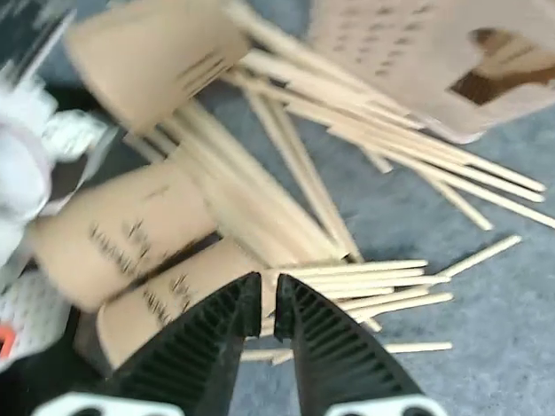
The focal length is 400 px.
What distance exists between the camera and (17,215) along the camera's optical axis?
0.602 ft

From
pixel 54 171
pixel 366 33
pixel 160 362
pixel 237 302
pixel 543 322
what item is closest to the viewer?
pixel 160 362

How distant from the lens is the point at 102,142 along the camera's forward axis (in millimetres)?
218

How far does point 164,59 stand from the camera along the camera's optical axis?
0.729 ft

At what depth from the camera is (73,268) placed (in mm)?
212

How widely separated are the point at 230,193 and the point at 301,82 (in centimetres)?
9.2

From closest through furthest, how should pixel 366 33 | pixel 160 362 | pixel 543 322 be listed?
pixel 160 362
pixel 366 33
pixel 543 322

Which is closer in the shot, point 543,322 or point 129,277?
point 129,277

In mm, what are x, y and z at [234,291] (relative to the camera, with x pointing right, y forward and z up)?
(-13, 120, -25)

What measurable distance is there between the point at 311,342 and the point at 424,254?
0.675 ft

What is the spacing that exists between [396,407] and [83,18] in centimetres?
31.7

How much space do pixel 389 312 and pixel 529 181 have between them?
0.135 m

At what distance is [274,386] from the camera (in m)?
0.279

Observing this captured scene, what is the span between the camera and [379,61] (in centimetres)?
23.7

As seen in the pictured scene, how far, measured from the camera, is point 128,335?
210mm

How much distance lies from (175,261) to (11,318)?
0.369 feet

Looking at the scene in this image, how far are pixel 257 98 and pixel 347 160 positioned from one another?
0.077 m

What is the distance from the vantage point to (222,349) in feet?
0.311

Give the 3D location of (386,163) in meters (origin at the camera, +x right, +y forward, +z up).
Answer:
(0.078, 0.282, 0.031)

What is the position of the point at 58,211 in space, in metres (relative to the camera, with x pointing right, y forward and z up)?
(-0.117, 0.217, -0.002)

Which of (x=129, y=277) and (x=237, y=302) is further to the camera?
(x=129, y=277)

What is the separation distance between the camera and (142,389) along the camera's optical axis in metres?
0.081

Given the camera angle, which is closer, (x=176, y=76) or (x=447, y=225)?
(x=176, y=76)
